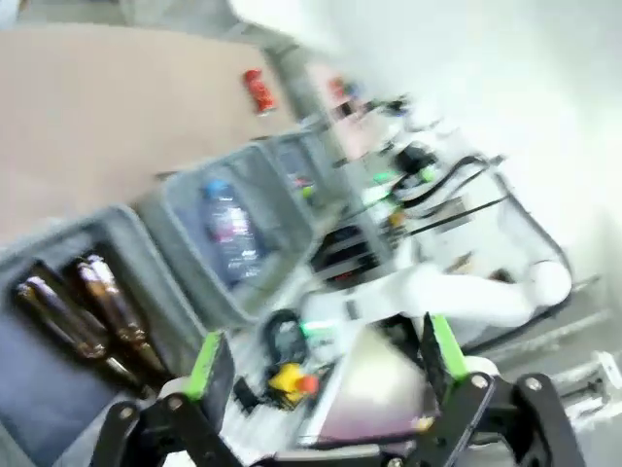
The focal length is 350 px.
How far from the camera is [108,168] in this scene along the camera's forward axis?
0.425 m

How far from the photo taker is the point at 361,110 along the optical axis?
260.6cm

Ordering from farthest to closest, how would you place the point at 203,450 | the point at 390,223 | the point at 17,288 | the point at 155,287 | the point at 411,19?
the point at 411,19, the point at 390,223, the point at 155,287, the point at 17,288, the point at 203,450

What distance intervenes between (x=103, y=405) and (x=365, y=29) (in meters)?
3.633

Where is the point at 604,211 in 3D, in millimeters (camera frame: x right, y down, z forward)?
(2717, -250, 2439)

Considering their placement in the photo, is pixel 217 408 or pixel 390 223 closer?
pixel 217 408

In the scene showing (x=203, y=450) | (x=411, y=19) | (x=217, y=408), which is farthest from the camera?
(x=411, y=19)

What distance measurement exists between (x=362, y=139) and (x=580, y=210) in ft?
8.057

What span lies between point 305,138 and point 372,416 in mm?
842

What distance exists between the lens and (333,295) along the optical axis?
0.991 meters

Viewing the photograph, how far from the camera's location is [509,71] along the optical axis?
2.711 meters

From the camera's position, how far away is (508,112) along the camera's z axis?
285.1cm

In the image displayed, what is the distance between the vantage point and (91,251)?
34.5cm

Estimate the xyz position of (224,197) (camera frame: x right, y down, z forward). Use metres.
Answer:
(-0.150, -0.072, 0.599)

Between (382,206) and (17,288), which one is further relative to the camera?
(382,206)

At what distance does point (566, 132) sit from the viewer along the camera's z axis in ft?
8.769

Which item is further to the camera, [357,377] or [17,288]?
[357,377]

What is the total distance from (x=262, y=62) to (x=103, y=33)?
615 millimetres

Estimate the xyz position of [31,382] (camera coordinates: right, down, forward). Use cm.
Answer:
(-27.2, 14.0, 24.4)

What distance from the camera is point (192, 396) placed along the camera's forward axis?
0.099 m

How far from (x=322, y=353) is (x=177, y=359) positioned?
2.067ft

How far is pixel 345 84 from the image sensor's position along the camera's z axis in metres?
2.506

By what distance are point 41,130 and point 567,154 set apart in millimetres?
3782
